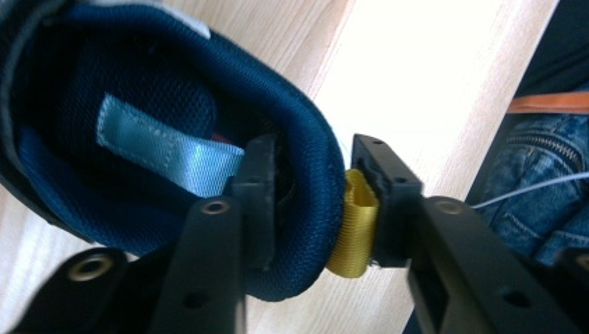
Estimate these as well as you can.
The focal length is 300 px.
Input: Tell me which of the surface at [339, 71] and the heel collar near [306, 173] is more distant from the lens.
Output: the surface at [339, 71]
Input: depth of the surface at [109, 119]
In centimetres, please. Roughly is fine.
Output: 11 cm
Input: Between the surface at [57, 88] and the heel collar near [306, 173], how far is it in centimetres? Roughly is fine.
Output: 10 cm
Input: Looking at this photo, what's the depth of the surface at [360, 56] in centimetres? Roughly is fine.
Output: 17 cm
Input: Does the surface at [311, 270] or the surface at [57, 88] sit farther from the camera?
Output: the surface at [57, 88]
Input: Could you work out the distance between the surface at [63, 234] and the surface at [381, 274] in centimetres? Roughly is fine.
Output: 18 cm
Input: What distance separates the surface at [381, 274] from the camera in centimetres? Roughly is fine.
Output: 18 cm
